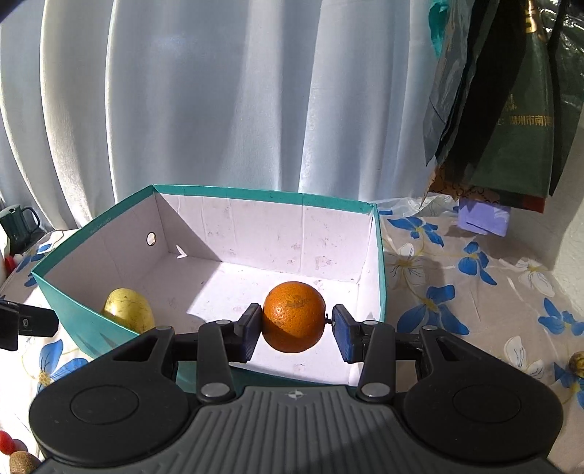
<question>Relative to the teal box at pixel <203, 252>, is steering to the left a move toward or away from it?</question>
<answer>Toward.</answer>
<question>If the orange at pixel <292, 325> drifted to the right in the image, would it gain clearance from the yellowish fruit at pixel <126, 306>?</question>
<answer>Yes.</answer>
